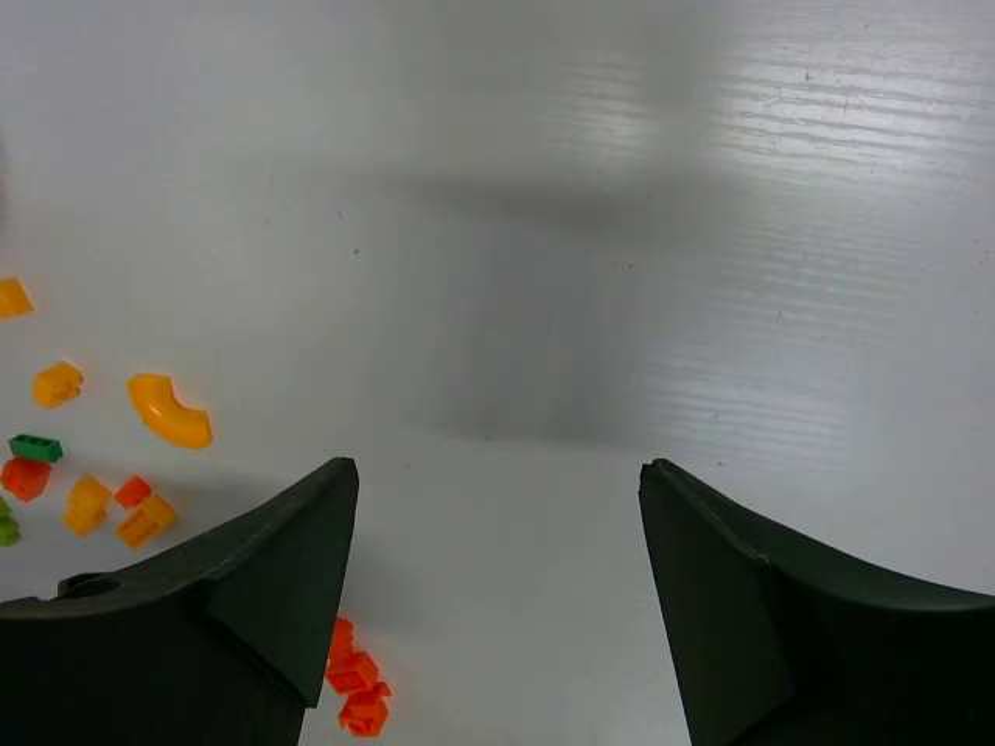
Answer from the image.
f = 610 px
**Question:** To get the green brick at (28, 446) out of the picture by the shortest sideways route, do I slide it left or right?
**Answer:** left

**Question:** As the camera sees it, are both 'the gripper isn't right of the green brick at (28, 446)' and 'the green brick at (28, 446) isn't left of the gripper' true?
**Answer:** no

